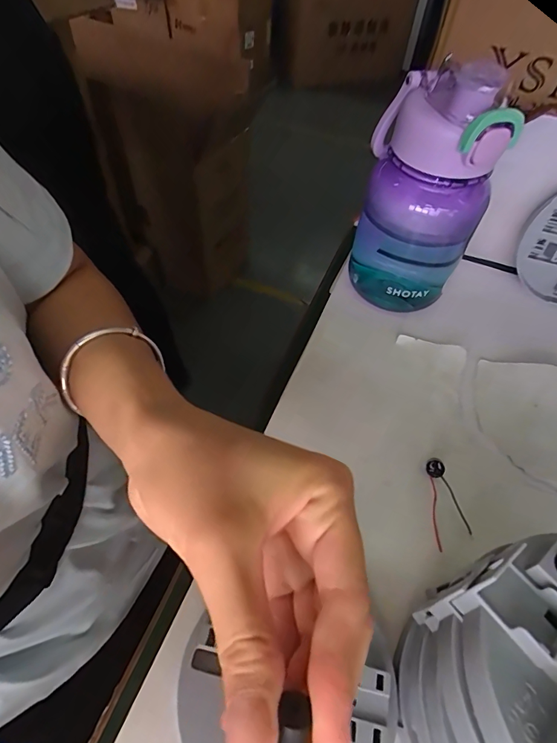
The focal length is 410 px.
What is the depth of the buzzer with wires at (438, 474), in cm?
26.1
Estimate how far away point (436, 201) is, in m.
0.27
